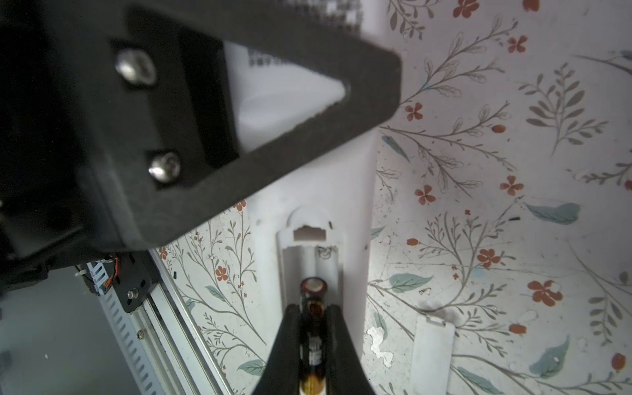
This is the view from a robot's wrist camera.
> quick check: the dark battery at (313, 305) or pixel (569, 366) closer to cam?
It's the dark battery at (313, 305).
